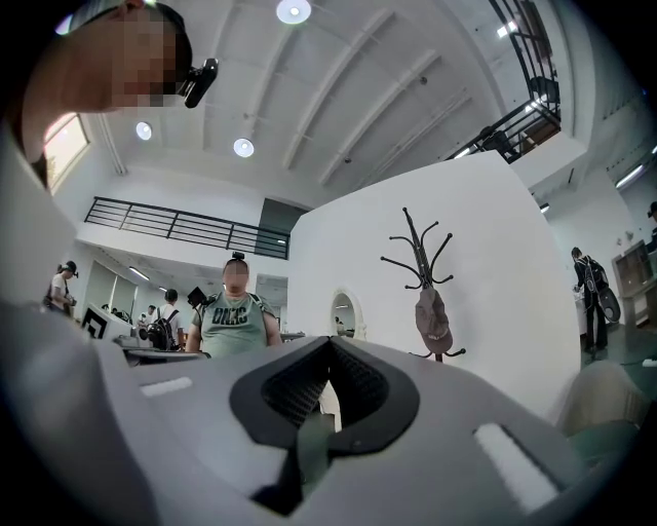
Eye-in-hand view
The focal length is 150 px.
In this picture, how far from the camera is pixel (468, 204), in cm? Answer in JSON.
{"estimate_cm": 74.7}

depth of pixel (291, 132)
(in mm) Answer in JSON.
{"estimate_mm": 3733}

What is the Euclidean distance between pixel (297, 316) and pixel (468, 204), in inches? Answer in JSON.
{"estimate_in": 112.2}

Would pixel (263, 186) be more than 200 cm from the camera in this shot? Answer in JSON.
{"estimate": true}

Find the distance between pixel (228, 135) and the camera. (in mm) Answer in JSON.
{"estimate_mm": 3329}

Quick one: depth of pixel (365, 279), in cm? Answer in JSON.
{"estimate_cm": 144.4}

